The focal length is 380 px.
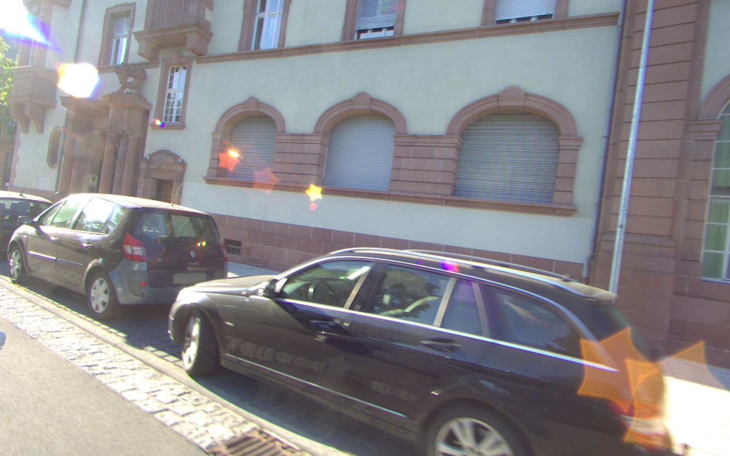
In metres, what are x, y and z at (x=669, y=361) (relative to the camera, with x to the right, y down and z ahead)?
(5.22, 2.20, 6.49)

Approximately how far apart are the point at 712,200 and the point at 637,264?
1983 millimetres

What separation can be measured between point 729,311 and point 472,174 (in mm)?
5485

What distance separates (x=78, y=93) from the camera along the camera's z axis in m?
15.9

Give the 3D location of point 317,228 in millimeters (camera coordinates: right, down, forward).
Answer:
(-1392, 20, 11140)

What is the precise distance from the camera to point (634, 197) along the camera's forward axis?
7.52m

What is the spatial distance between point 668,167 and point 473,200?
12.2ft

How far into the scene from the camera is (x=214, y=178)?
12900mm

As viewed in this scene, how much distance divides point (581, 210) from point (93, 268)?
906cm

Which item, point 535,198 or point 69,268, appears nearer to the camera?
point 69,268

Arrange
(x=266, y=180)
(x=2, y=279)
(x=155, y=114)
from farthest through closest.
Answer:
(x=155, y=114) > (x=266, y=180) > (x=2, y=279)

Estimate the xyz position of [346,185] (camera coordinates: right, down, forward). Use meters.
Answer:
(-0.54, -1.20, 11.28)

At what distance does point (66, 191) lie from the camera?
15.6 meters

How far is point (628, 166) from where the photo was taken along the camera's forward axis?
723cm

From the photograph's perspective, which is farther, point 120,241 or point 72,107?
point 72,107

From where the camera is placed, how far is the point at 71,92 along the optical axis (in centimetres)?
1690

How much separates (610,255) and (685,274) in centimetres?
122

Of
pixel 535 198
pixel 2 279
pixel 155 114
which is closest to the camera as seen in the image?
pixel 2 279

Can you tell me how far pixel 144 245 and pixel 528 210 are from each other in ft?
25.1

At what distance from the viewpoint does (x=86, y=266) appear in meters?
5.12

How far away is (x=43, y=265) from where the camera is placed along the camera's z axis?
580 cm

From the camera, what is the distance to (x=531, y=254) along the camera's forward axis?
8.74 meters

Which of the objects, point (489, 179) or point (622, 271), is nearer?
point (622, 271)
